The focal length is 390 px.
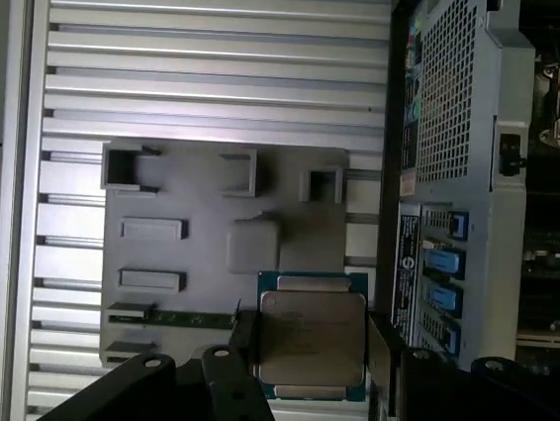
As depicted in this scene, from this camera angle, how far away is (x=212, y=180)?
1.156 ft

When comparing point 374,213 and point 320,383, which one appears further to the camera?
point 374,213

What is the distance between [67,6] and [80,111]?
9.9 cm

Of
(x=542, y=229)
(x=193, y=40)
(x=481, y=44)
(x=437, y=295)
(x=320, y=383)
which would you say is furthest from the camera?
(x=193, y=40)

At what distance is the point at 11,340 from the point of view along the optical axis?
371 mm

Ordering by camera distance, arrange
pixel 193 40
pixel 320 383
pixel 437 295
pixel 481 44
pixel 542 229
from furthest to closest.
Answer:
pixel 193 40
pixel 542 229
pixel 437 295
pixel 481 44
pixel 320 383

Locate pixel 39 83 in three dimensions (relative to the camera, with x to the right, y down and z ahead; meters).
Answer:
(-0.225, -0.118, 0.361)

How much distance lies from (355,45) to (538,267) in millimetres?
251

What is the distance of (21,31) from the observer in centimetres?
36.1

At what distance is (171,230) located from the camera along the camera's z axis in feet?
1.127

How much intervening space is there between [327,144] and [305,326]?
8.91 inches

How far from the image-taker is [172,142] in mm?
355

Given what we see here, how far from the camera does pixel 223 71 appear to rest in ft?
1.169

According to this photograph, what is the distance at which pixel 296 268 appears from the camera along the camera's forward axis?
0.353 m

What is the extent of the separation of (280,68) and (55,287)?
0.292m

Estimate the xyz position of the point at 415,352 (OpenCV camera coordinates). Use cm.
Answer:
(4.0, 4.1, 11.4)

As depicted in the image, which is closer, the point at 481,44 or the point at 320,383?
the point at 320,383

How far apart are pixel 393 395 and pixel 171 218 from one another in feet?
0.898

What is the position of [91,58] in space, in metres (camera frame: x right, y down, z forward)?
(-0.175, -0.141, 0.360)

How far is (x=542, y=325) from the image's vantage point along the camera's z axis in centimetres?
32.6

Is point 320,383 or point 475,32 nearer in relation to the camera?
point 320,383

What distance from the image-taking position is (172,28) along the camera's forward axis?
0.357m

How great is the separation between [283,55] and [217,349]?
0.980ft
